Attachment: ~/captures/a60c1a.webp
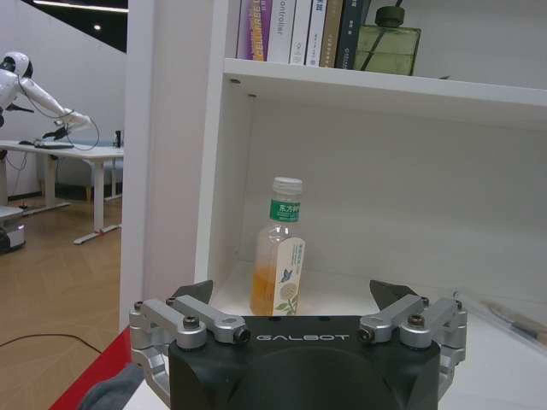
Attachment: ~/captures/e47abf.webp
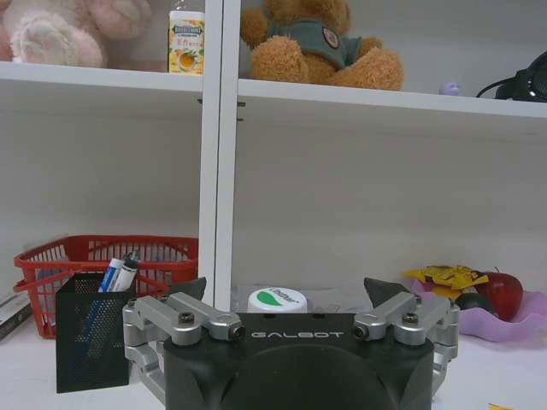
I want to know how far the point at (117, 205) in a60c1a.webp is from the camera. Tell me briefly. I'd say 396.3 cm.
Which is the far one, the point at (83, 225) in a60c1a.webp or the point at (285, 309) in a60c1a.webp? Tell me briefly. It would be the point at (83, 225) in a60c1a.webp.
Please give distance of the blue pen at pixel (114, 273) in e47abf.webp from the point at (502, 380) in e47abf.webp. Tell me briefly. Somewhere around 49.6 cm.
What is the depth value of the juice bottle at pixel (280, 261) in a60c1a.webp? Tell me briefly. It's 45.2 cm away.
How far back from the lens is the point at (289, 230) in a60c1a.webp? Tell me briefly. Close to 45.9 cm.
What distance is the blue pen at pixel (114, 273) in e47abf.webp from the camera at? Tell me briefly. About 39.7 cm from the camera.
